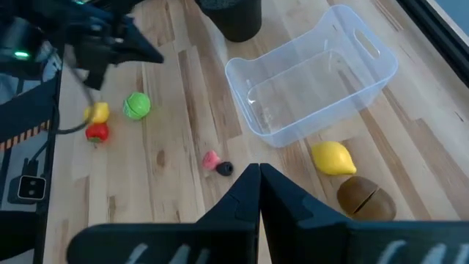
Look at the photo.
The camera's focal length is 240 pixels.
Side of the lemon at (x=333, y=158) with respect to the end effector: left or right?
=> Right
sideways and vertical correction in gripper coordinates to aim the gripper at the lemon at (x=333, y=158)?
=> Right: 11.2 cm, then down: 8.4 cm
